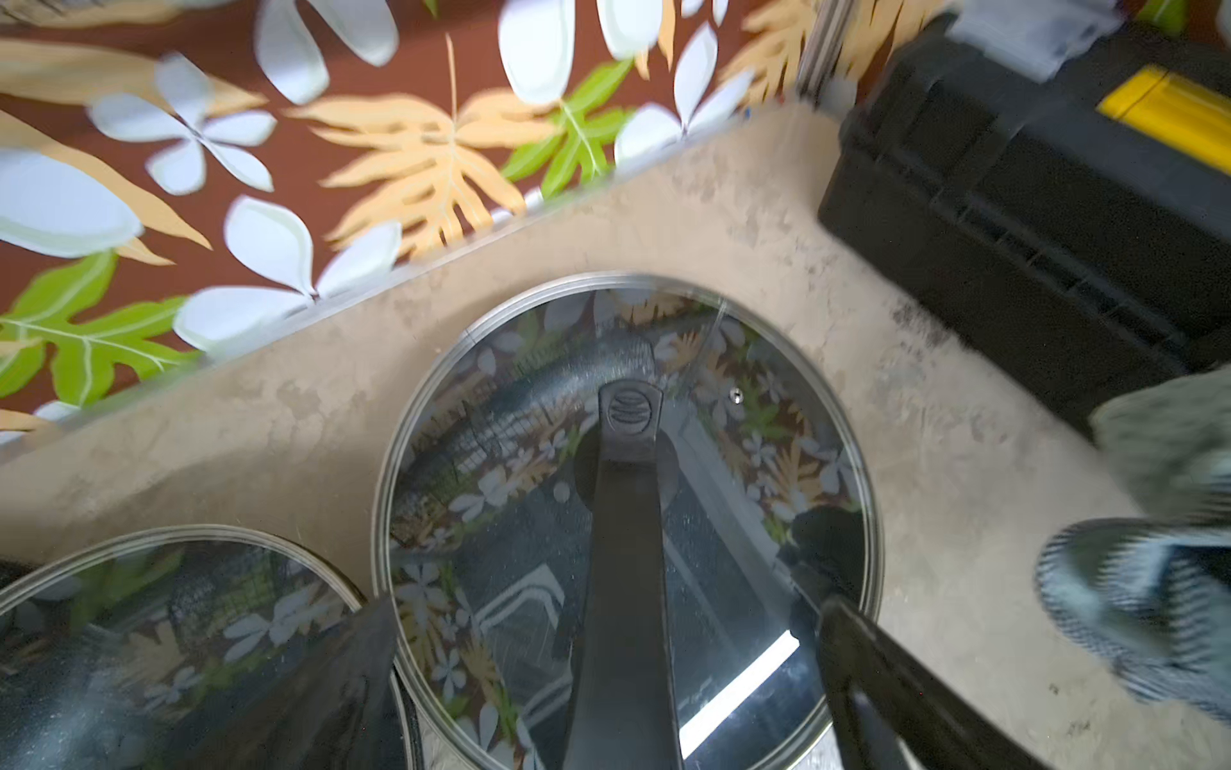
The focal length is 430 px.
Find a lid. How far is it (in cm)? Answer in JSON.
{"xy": [733, 386], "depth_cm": 32.7}
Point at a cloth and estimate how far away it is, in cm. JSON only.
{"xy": [1113, 616], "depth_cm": 16.8}
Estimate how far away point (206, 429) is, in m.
0.383
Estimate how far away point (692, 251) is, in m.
0.479
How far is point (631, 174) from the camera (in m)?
0.544
